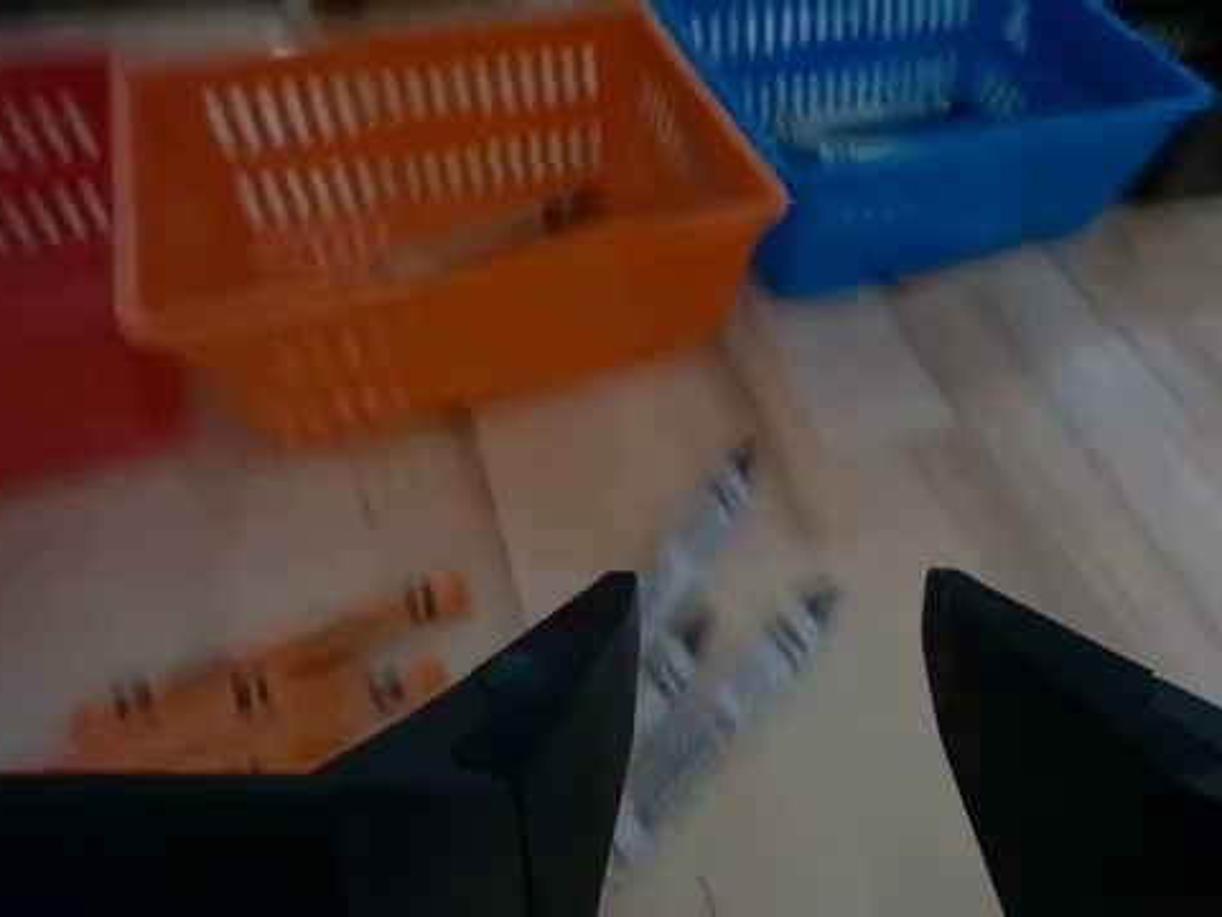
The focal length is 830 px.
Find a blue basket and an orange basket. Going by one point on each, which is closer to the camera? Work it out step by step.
Blue basket: pixel (1027, 103), depth ≈ 31.6 cm
Orange basket: pixel (449, 212), depth ≈ 27.9 cm
Comparison: 27.9 < 31.6
Closer to the camera: orange basket
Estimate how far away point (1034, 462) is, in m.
0.238
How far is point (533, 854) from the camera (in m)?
0.062
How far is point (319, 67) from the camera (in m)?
0.239
